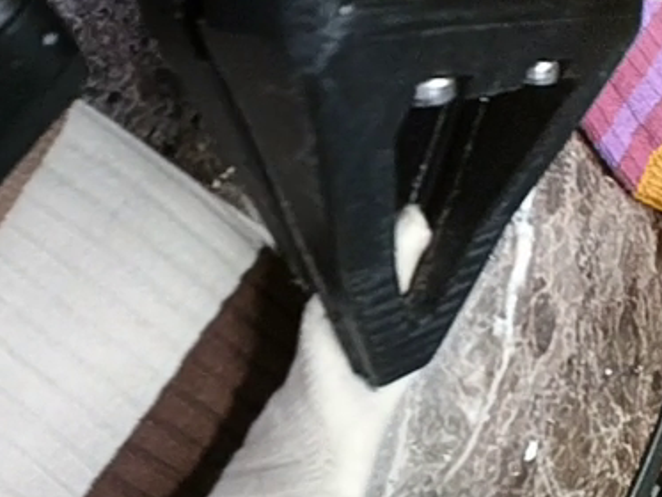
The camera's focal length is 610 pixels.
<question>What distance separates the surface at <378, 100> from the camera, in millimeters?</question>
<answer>about 62 mm</answer>
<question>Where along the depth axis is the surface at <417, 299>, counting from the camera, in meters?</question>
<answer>about 0.105 m</answer>
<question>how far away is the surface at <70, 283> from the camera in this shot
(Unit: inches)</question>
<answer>about 4.3 in</answer>
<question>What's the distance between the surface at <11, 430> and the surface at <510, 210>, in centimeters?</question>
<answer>about 9.7 cm</answer>
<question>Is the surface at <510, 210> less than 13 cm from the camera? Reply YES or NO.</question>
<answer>YES</answer>
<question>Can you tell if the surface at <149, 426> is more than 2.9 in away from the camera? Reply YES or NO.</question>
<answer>YES</answer>
